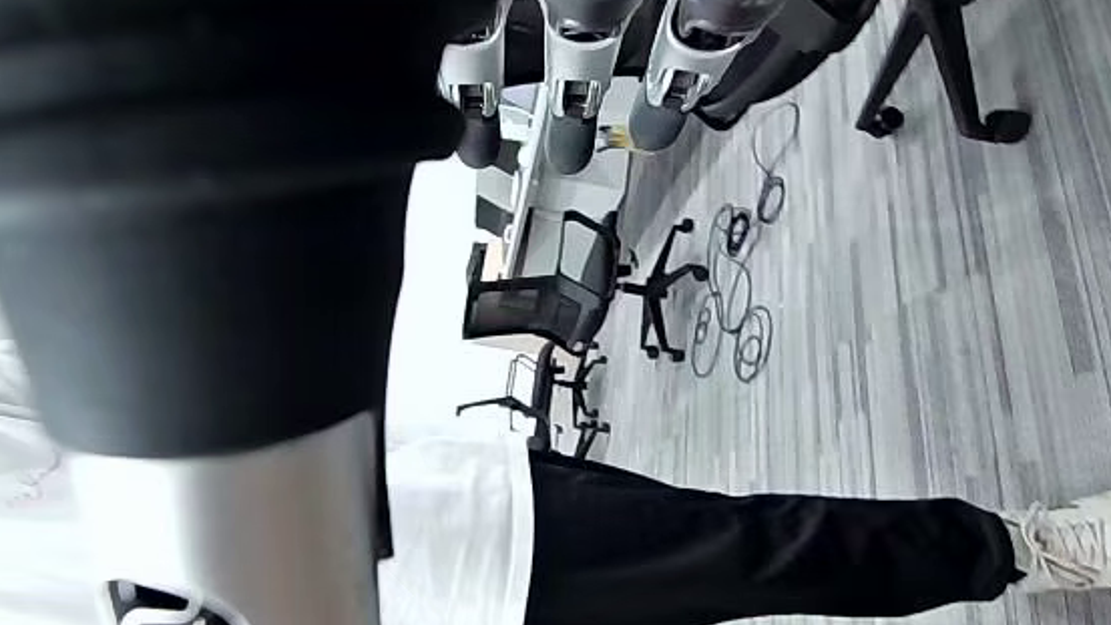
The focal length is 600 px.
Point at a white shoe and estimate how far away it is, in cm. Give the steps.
Position in the image: (1089, 545)
Edges: (1079, 501), (1079, 589)
Size in pixels = 589 - 501 = 88 px
Real size ~ 10.3 cm
Depth = focal length * real size / size in pixels = 600 * 10.3 / 88 = 70.2 cm
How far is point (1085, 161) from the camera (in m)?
0.81
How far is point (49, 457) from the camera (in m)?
0.46
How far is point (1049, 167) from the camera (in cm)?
86.0
